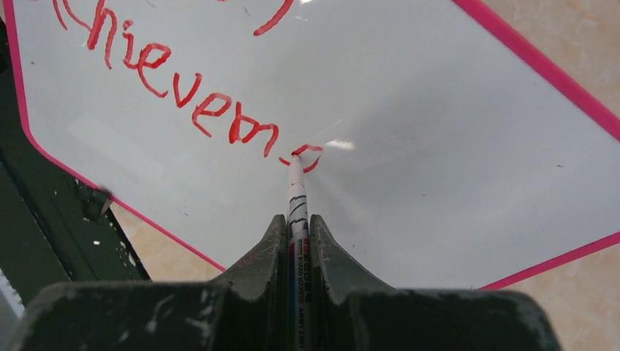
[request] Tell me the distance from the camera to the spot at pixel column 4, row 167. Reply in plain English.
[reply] The spot at pixel column 4, row 167 sits about 0.310m away.
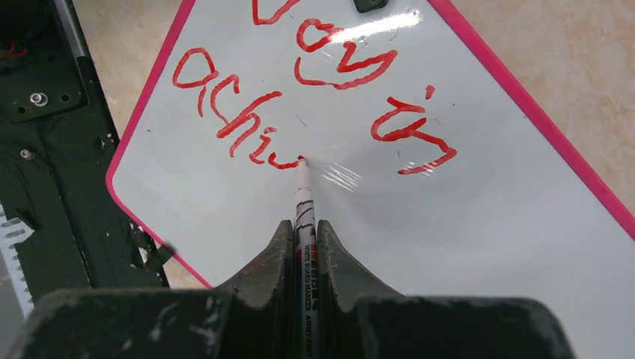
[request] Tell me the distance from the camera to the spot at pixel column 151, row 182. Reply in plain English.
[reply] The spot at pixel column 151, row 182 sits about 0.250m away.
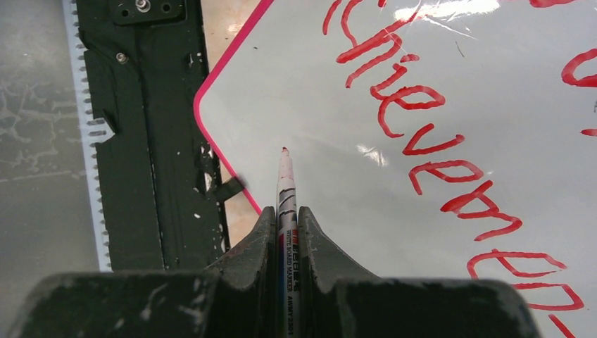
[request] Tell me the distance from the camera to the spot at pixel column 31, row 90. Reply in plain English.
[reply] The spot at pixel column 31, row 90 sits about 0.299m away.
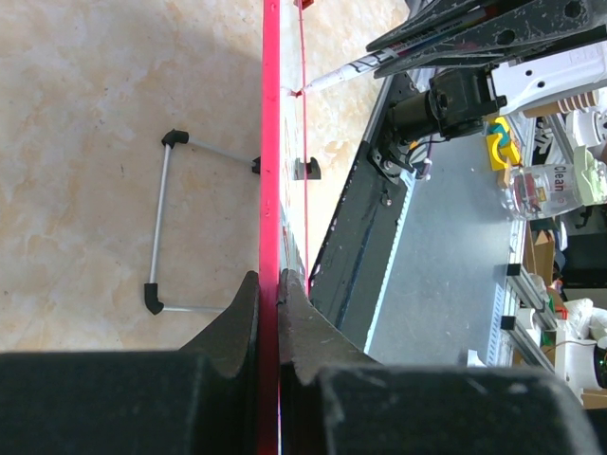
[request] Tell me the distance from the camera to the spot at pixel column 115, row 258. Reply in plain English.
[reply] The spot at pixel column 115, row 258 sits about 0.303m away.
